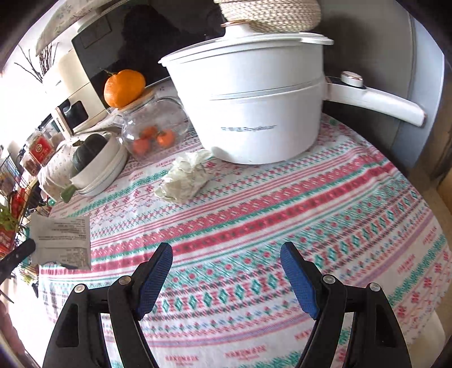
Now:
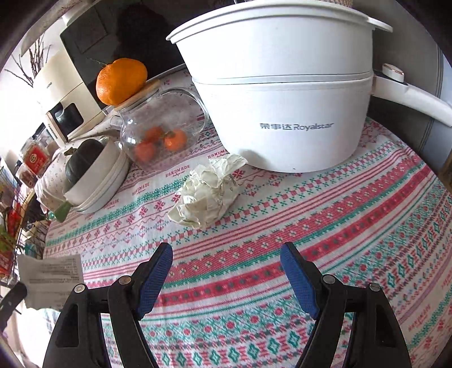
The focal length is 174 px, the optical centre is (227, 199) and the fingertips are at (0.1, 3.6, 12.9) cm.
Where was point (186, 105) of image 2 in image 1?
[176, 110]
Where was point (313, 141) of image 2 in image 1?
[267, 140]
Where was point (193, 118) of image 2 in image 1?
[181, 121]
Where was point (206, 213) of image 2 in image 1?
[181, 191]
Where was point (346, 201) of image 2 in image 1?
[294, 187]
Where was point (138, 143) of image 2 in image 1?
[135, 139]
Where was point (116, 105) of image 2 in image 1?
[119, 108]
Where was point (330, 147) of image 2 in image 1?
[282, 145]
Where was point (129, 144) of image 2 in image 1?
[128, 139]
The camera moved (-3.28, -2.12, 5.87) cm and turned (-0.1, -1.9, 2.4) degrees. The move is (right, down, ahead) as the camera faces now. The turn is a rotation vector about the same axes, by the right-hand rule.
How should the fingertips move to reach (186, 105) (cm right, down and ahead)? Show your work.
Same point in image 1: (176, 110)
Lens distortion: too large to triangulate
Depth ≈ 22.8 cm
Right of the camera ≈ -6.1 cm
Down from the camera ≈ -14.0 cm
From the fingertips = (right, down, depth) − fingertips = (-6.1, -14.0, 22.8) − (0.1, 3.6, 12.9) = (-6.2, -17.6, 9.9) cm
Between the fingers? no
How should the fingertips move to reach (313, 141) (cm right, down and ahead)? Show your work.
Same point in image 1: (267, 140)
Lens distortion: too large to triangulate
Depth ≈ 13.5 cm
Right of the camera ≈ 7.7 cm
Down from the camera ≈ -5.1 cm
From the fingertips = (right, down, depth) − fingertips = (7.7, -5.1, 13.5) − (0.1, 3.6, 12.9) = (7.6, -8.7, 0.6) cm
Between the fingers? no
